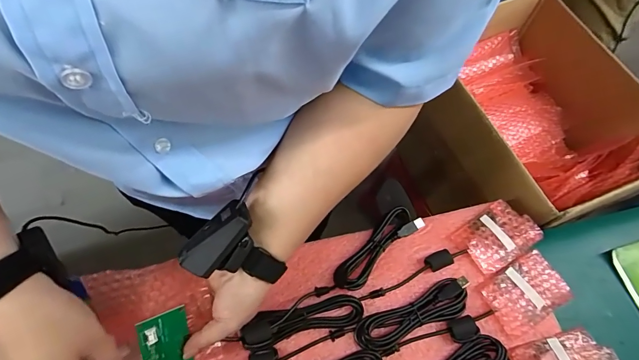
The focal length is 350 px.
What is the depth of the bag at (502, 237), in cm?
47.7
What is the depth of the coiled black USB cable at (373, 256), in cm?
46.9
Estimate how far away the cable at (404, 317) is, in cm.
42.9
